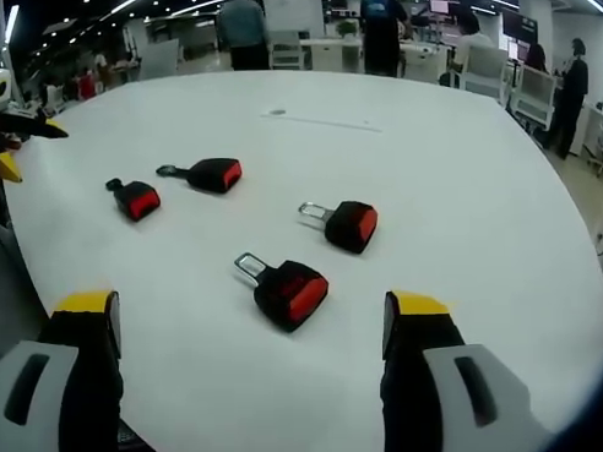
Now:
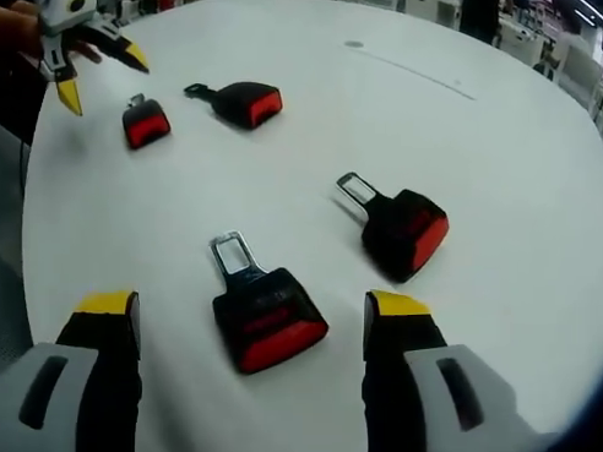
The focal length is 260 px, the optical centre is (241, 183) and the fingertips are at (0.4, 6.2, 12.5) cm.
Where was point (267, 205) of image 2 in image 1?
[257, 235]
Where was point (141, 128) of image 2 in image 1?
[139, 203]
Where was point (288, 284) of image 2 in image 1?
[296, 266]
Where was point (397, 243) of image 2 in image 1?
[346, 227]
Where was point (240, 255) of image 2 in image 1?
[257, 262]
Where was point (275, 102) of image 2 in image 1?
[237, 170]
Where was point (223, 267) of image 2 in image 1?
[249, 274]
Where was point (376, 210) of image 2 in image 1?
[329, 216]
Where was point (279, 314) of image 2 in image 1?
[298, 281]
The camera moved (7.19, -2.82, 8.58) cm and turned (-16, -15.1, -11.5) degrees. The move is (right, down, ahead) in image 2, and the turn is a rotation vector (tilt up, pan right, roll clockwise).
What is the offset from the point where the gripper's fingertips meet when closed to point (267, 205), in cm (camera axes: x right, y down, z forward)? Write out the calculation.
Same point in image 1: (257, 235)
Lens distortion: small
Without the rotation = (257, 235) rotated by (16, 15.1, 11.5) degrees = (324, 172)
Shift in x = 324 − 267 = 57 px
Pixels from centre = 324 − 241 = 83 px
Depth = (focal length × move right − pixels from centre × move ahead) ÷ shift = (260 × 7.19 − 83 × 8.58) ÷ 57 = (1869.4 − 712.14) ÷ 57 = 1157.26 ÷ 57 = 20.3 cm
Right of the camera = (x − centre x) × depth ÷ focal length = (267 − 241) × 20.3 ÷ 260 = 2.0 cm
Down from the camera = (y − centre y) × depth ÷ focal length = (205 − 183) × 20.3 ÷ 260 = 1.7 cm
From the fingertips = (right, down, depth) − fingertips = (2.0, 1.7, 20.3) − (0.4, 6.2, 12.5) = (1.6, -4.5, 7.8) cm
Between the fingers? no
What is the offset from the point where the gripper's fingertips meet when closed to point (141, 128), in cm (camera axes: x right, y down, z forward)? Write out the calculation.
Same point in image 1: (139, 203)
Lens distortion: small
Without the rotation = (139, 203) rotated by (16, 15.1, 11.5) degrees = (216, 117)
Shift in x = 216 − 141 = 75 px
Pixels from centre = 216 − 241 = -25 px
Depth = (focal length × move right − pixels from centre × move ahead) ÷ shift = (260 × 7.19 − (-25) × 8.58) ÷ 75 = (1869.4 − (-214.5)) ÷ 75 = 2083.9 ÷ 75 = 27.8 cm
Right of the camera ≈ -11.4 cm
Down from the camera ≈ -6.3 cm
From the fingertips = (right, down, depth) − fingertips = (-11.4, -6.3, 27.8) − (0.4, 6.2, 12.5) = (-11.8, -12.5, 15.3) cm
Between the fingers? no
